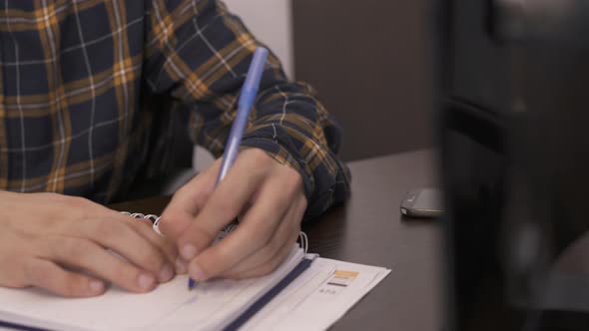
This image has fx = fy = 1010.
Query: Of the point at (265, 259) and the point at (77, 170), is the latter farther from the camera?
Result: Yes
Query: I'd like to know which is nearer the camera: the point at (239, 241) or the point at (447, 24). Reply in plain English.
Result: Looking at the point at (239, 241) and the point at (447, 24), the camera sits closer to the point at (447, 24).
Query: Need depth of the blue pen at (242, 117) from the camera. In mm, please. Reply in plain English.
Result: Along the camera's viewing axis, the blue pen at (242, 117) is 555mm out.
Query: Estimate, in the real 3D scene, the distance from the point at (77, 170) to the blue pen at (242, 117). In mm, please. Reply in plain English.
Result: The distance of the point at (77, 170) from the blue pen at (242, 117) is about 301mm.
